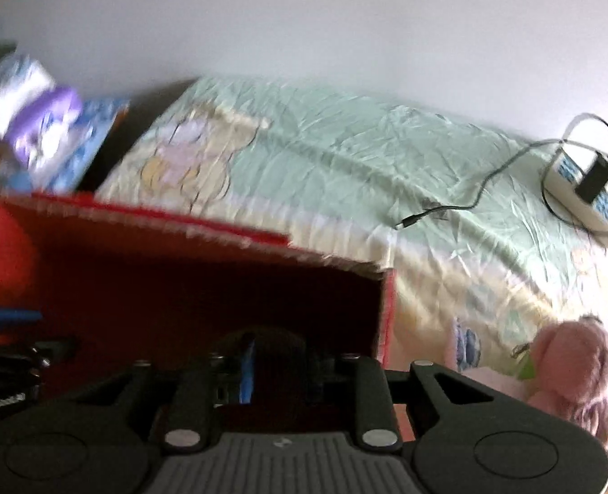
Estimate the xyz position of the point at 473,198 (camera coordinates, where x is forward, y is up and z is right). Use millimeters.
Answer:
(376, 60, 209)

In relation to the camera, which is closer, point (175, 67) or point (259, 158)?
point (259, 158)

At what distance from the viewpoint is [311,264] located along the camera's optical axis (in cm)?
17.2

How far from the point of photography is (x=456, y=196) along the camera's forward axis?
37.6 centimetres

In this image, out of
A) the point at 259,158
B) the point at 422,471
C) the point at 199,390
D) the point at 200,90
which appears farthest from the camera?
the point at 200,90

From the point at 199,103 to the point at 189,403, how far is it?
0.492m

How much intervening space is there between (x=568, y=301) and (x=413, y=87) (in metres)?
0.380

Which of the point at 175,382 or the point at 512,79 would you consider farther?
the point at 512,79

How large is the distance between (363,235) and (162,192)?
224 mm

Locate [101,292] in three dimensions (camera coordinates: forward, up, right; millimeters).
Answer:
(247, -37, -170)

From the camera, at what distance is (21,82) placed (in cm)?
34.3

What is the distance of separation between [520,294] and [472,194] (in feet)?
0.461

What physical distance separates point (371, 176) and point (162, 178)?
24.4cm

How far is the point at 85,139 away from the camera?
41.0 cm

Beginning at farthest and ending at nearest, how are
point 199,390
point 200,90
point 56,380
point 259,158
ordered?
point 200,90, point 259,158, point 56,380, point 199,390

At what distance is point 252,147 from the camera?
16.01 inches

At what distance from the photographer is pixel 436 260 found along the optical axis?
315mm

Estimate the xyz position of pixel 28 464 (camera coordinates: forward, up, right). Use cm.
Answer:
(3.4, -3.8, -4.7)

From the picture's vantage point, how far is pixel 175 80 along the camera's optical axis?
554mm

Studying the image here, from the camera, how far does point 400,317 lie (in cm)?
27.7

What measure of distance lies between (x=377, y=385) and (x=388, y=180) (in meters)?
0.329

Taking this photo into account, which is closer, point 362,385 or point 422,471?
point 422,471

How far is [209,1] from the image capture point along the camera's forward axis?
422mm
